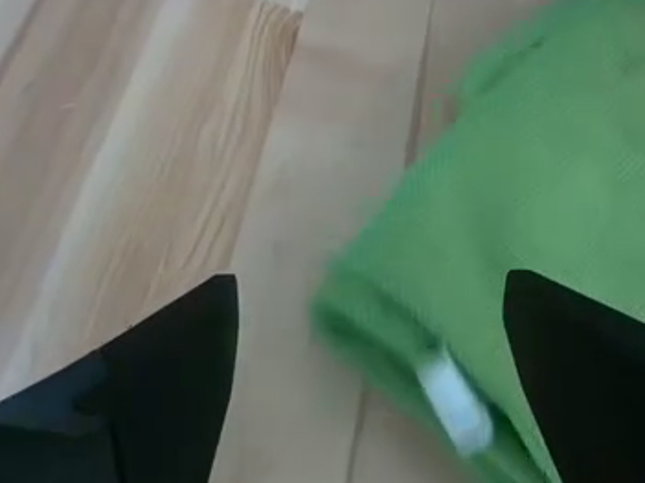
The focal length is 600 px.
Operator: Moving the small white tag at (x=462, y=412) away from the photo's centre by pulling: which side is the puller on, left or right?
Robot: right
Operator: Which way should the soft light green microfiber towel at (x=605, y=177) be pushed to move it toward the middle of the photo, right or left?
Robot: left
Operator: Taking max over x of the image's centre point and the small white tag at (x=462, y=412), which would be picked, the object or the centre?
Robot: the object
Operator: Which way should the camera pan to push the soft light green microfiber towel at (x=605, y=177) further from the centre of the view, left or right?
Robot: left
